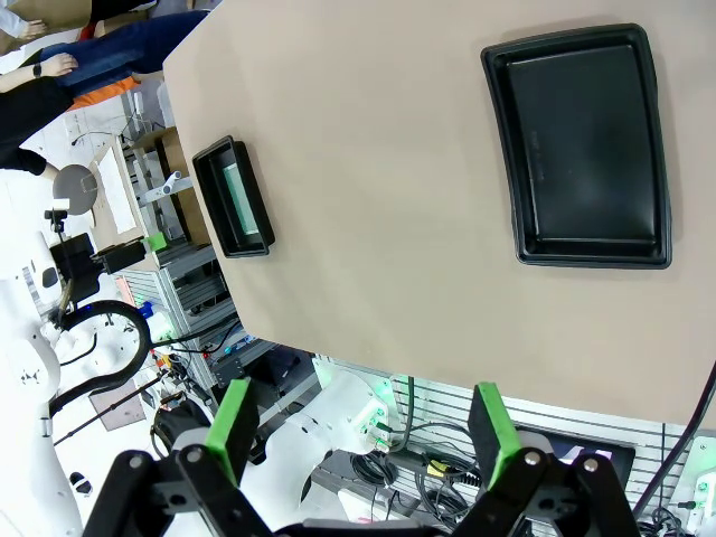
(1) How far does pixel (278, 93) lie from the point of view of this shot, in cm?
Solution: Depth: 48.4 cm.
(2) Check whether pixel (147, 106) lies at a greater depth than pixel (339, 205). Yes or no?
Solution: Yes
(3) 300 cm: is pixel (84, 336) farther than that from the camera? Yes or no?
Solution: No
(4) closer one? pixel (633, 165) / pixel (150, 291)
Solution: Pixel (633, 165) is closer.
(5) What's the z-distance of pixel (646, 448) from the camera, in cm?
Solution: 46.8 cm or so.
